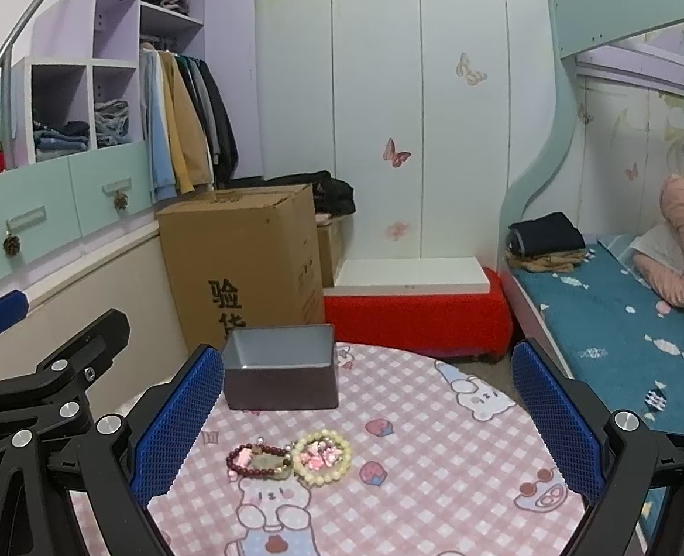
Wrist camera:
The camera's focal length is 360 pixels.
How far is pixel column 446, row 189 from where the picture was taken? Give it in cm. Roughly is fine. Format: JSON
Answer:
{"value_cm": 158}
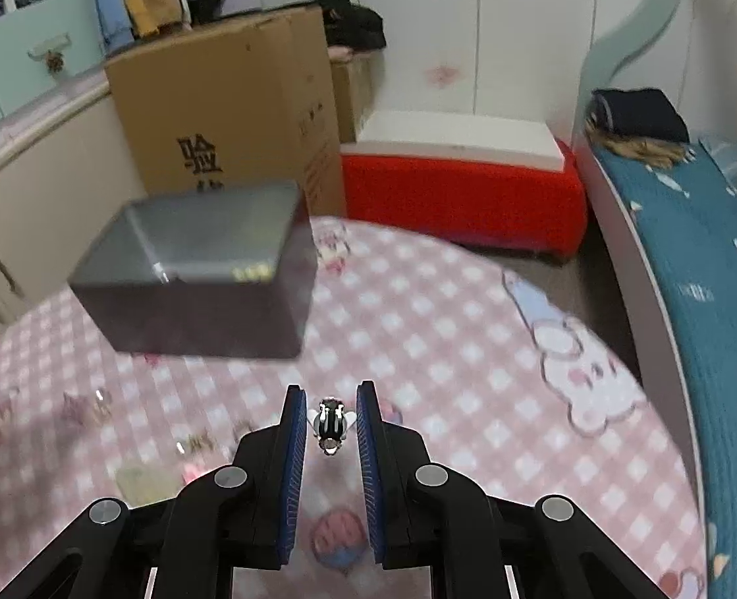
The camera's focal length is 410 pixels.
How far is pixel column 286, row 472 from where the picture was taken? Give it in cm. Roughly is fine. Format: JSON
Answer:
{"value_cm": 8}
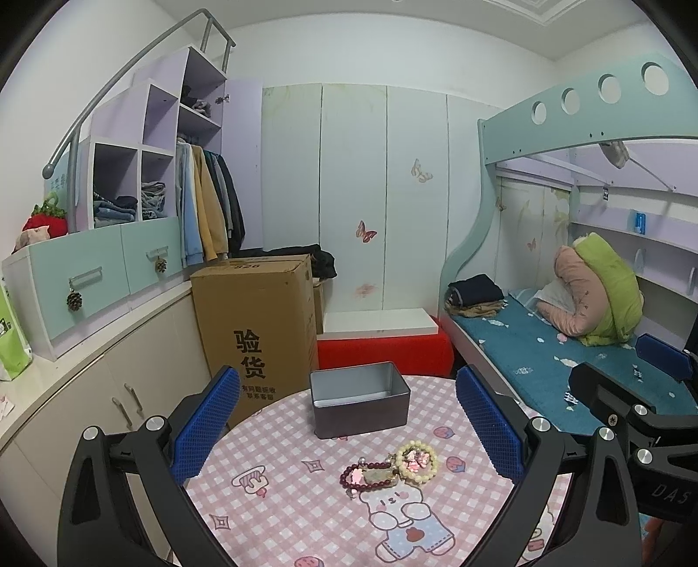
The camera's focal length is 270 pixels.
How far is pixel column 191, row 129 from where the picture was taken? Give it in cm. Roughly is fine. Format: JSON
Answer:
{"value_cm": 115}
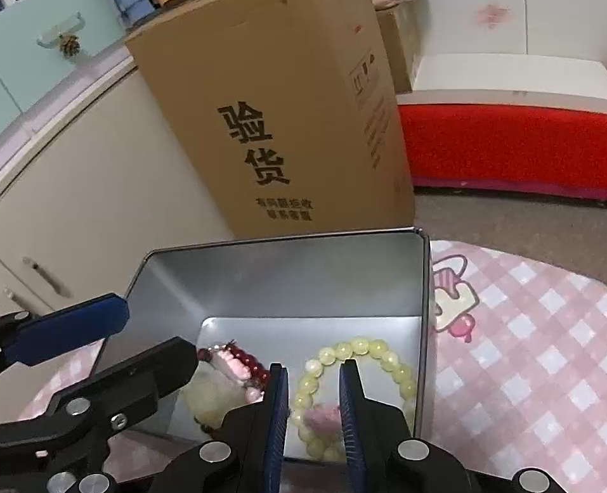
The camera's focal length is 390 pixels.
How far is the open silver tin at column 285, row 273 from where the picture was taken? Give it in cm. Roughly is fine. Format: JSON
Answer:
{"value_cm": 19}
